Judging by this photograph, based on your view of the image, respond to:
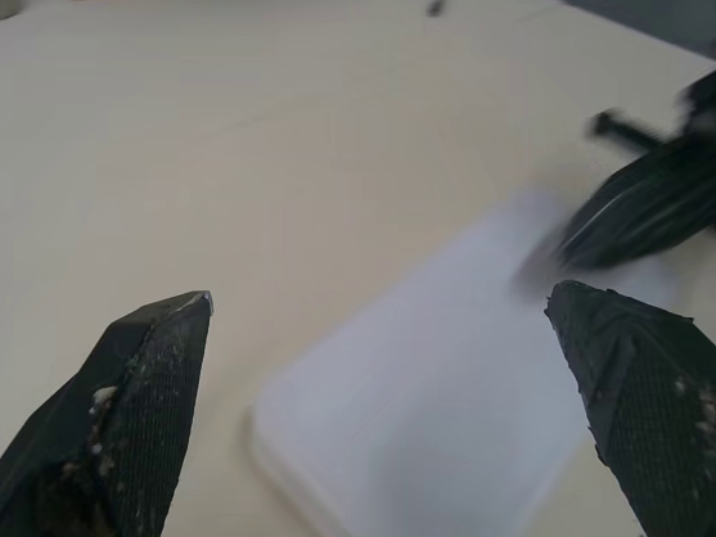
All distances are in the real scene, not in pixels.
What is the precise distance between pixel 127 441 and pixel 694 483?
0.236ft

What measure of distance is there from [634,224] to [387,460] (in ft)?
0.397

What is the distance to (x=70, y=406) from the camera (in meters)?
0.061

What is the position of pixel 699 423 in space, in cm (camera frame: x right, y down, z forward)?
(4.3, 1.9, 6.4)

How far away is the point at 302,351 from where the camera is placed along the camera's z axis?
0.640 ft

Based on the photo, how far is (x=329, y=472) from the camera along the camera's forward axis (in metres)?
0.171

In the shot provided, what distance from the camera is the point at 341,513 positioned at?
0.163 m

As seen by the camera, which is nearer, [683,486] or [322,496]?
[683,486]

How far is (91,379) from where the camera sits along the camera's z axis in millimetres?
65

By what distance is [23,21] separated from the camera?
379 millimetres

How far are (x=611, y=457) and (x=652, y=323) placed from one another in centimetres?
2.3

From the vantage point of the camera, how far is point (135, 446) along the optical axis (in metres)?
0.065

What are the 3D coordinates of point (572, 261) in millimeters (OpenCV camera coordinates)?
(77, -3, 185)

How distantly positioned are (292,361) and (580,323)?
121mm

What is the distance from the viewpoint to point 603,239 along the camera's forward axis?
181 mm

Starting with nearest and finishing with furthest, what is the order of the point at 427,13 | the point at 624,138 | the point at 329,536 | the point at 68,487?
the point at 68,487
the point at 329,536
the point at 624,138
the point at 427,13

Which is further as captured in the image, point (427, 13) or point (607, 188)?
point (427, 13)
